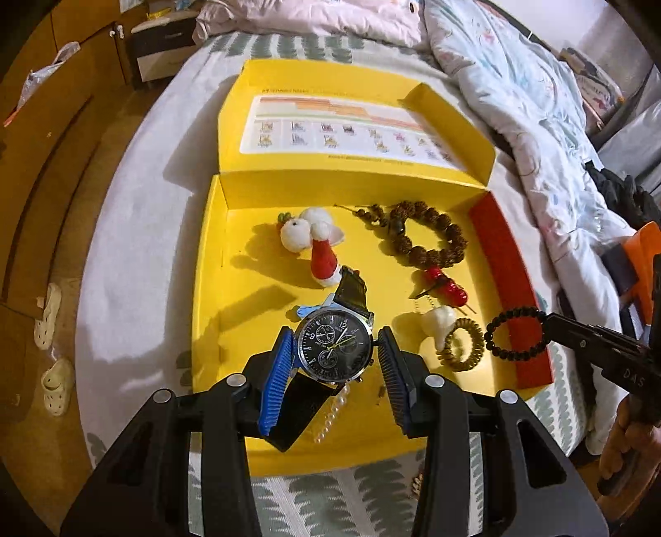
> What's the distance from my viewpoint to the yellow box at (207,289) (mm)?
182 mm.
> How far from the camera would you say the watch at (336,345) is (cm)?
Around 11.2 cm.
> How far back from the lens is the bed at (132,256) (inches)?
The camera is 8.3 in from the bed at (132,256).
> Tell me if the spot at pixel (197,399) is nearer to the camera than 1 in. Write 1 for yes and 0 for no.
0
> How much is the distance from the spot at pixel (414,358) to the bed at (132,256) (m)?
Estimated: 0.276 m.
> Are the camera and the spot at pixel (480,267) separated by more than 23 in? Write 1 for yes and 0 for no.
0
